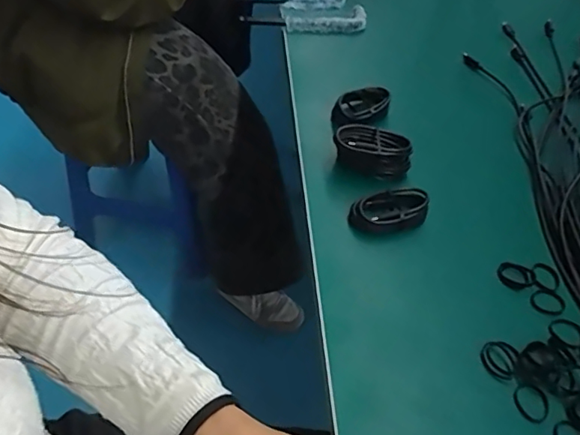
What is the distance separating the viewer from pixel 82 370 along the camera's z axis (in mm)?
328

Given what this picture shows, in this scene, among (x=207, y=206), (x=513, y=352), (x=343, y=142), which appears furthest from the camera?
(x=207, y=206)

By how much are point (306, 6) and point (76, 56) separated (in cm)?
37.6

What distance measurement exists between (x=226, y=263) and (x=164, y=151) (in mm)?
281

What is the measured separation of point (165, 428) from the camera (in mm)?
303

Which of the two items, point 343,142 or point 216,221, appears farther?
point 216,221

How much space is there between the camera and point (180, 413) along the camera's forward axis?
0.983 ft

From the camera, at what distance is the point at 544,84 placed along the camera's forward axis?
26.01 inches

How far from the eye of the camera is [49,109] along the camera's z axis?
85.2 centimetres

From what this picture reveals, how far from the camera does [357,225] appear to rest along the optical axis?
0.483 metres

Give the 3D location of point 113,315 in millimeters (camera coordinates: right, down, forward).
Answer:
(-115, 64, 338)

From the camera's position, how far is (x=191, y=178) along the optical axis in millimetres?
970

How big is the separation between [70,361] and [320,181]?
0.947ft

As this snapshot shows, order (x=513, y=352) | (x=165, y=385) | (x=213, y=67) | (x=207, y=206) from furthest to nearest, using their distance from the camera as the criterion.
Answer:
(x=207, y=206) → (x=213, y=67) → (x=513, y=352) → (x=165, y=385)

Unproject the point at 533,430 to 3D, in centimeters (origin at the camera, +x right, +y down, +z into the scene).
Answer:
(17.3, 15.1, 36.9)

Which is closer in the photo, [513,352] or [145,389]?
[145,389]

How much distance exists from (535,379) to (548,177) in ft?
0.740

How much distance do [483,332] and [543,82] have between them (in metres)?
0.401

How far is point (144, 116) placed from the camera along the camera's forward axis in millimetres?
892

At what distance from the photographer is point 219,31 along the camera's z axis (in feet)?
3.554

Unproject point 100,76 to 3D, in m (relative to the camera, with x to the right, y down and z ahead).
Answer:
(-0.308, -0.228, 0.844)

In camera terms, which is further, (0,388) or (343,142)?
(343,142)

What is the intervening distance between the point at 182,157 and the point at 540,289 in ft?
2.157
